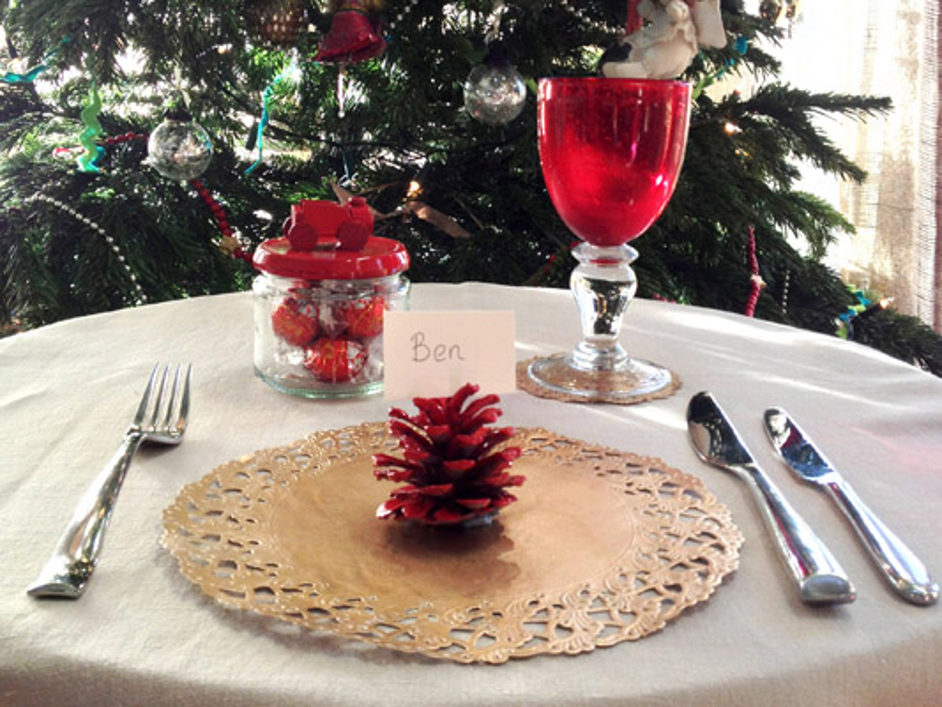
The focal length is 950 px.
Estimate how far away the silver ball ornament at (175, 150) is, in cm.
115.8
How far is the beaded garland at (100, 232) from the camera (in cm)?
126.5
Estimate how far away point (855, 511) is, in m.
0.53
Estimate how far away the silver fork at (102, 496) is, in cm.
54.5
